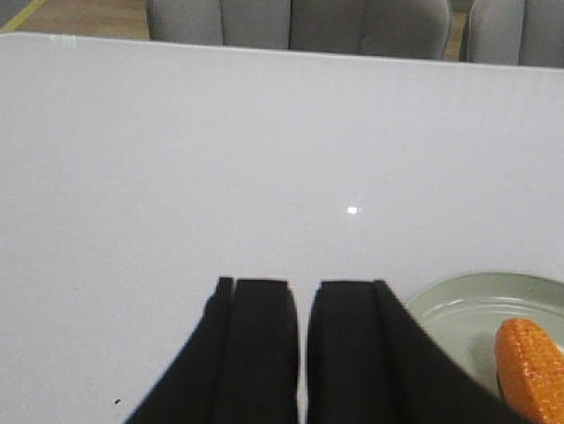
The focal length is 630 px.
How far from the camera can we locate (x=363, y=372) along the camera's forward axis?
9.1cm

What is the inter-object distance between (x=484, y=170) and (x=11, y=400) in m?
0.46

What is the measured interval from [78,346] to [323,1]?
81.6 cm

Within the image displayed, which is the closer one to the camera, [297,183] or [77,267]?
[77,267]

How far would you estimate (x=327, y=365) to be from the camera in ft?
0.30

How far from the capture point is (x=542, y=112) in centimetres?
74.4

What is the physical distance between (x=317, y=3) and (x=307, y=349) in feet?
3.47

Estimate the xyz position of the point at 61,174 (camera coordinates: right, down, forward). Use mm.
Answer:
(-200, -35, 588)

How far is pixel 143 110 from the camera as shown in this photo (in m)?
0.69

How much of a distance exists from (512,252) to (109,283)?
0.32 metres

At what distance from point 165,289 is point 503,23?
0.82m

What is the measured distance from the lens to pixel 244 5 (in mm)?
1064

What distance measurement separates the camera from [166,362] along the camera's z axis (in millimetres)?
424

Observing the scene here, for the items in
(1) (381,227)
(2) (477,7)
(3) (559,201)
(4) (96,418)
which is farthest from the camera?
(2) (477,7)

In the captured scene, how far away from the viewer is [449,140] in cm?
67.7

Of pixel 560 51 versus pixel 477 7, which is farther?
pixel 560 51

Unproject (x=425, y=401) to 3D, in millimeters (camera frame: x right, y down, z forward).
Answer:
(17, 23, 78)

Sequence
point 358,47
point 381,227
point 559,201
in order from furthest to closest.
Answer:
point 358,47, point 559,201, point 381,227

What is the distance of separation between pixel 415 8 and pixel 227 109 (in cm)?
46.7

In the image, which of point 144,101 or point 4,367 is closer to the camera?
point 4,367

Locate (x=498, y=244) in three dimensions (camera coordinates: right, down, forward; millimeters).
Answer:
(184, 27, 536)

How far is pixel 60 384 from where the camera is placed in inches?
16.03

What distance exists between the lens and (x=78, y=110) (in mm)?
682
